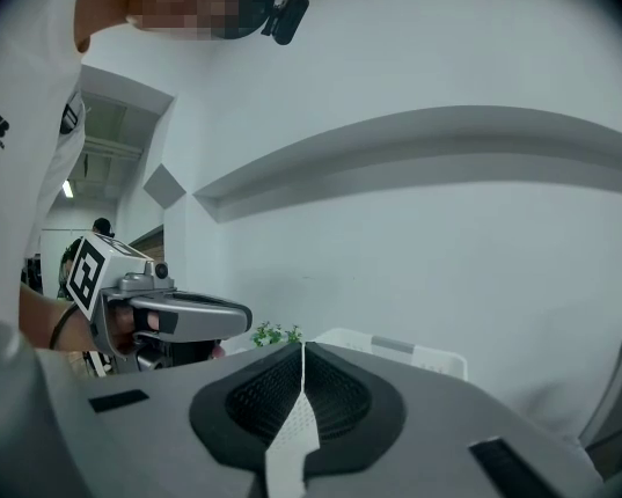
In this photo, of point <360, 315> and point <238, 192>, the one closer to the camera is point <360, 315>.
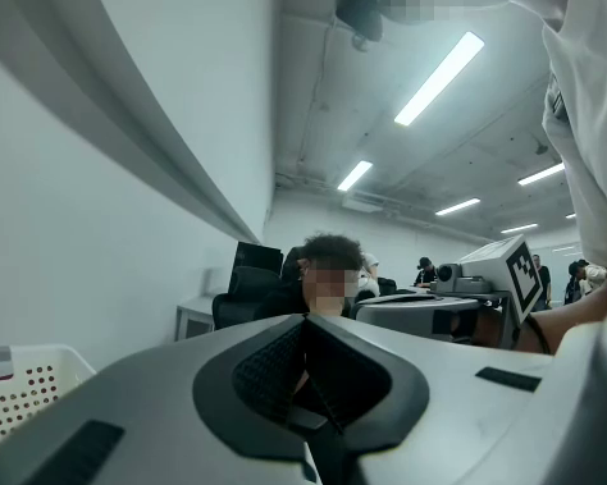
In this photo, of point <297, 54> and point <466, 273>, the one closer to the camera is point <466, 273>.
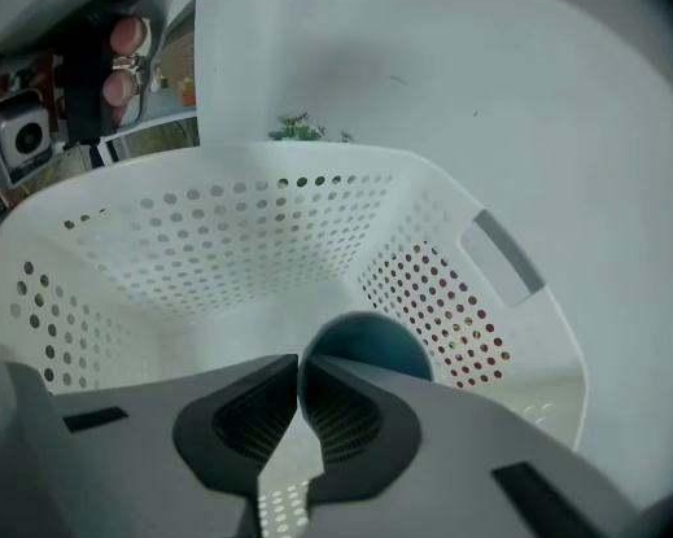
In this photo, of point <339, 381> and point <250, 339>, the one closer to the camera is point <339, 381>.
